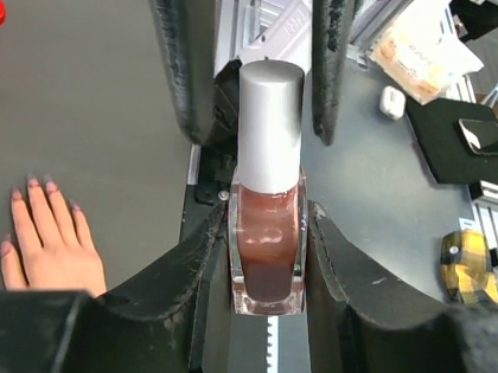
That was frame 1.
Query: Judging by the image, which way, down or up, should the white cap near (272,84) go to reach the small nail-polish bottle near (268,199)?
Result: down
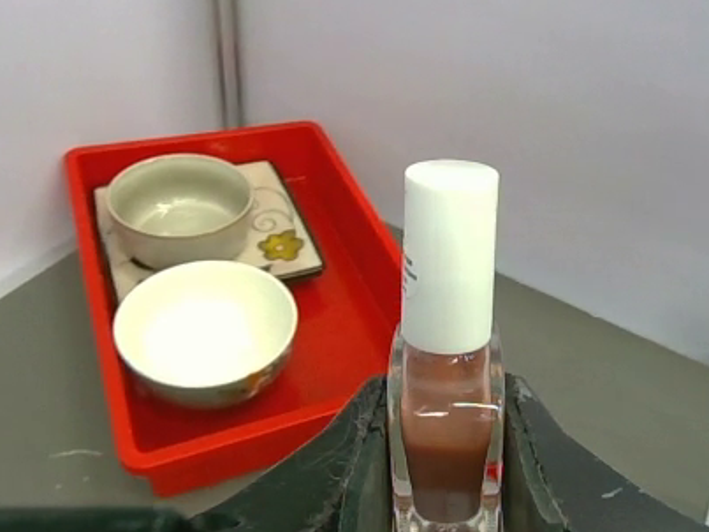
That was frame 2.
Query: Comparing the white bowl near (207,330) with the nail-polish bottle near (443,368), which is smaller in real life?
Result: the nail-polish bottle
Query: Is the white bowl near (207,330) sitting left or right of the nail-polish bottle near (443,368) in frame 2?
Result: left
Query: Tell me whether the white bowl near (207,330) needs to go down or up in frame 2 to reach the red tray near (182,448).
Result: down
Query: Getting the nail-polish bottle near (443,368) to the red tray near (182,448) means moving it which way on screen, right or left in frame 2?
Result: left
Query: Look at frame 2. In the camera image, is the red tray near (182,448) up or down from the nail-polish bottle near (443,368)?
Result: down
